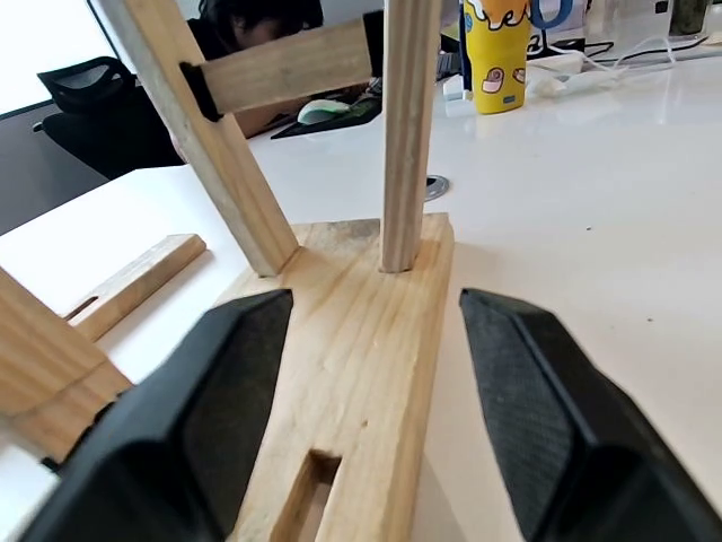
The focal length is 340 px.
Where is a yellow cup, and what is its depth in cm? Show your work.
Pixel: (498, 25)
Edges: (469, 57), (526, 53)
Apparent span = √((526 - 469)² + (57 - 53)²) = 57 px
Actual span ≈ 7.3 cm
Distance = focal length · actual span / apparent span = 340 · 7.3 / 57 = 43.5 cm
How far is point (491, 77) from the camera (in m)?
0.464
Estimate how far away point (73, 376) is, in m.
0.132
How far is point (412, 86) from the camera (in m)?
0.142
